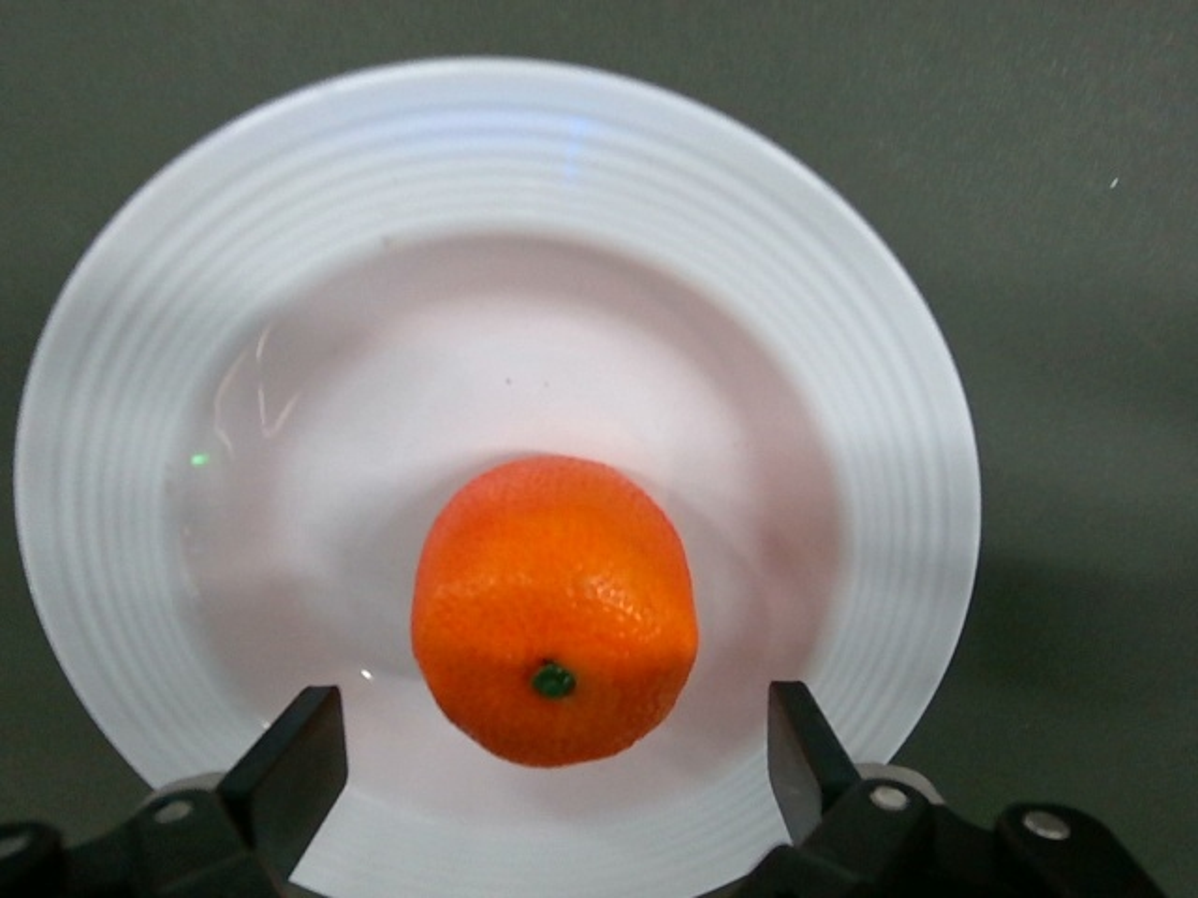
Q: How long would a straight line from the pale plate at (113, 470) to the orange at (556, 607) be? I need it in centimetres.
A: 11 centimetres
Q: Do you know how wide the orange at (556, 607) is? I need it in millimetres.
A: 60 millimetres
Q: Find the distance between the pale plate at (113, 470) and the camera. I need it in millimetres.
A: 161 millimetres
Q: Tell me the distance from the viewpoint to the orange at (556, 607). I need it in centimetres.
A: 14 centimetres
